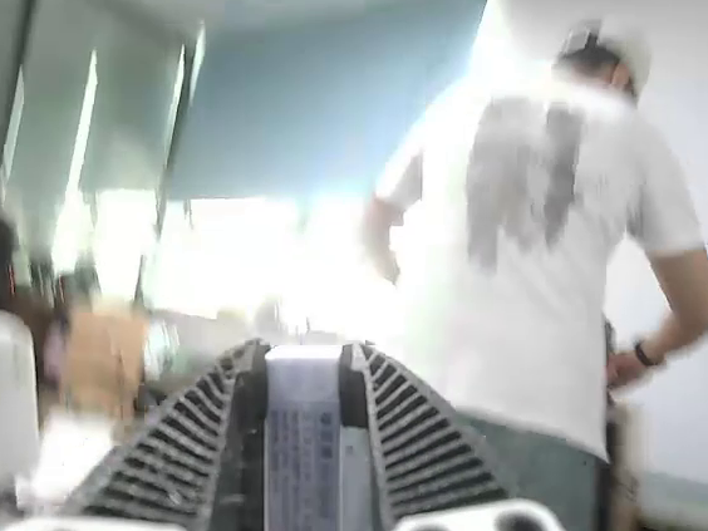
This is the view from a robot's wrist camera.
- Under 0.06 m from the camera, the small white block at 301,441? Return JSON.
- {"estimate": false}
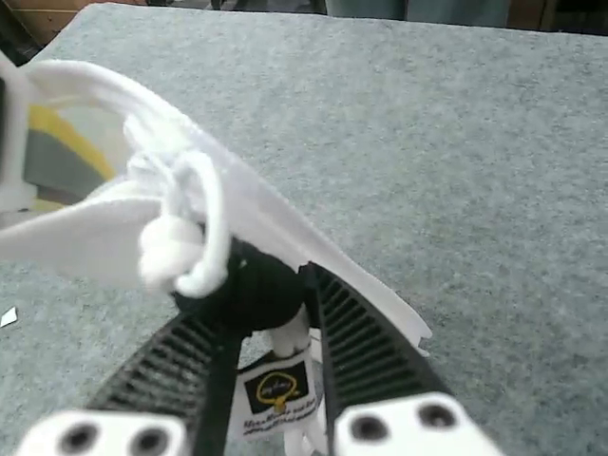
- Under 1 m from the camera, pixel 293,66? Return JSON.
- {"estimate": true}
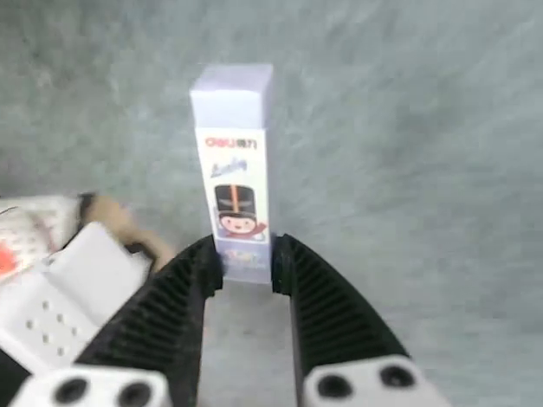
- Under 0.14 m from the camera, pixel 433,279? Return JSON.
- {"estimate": false}
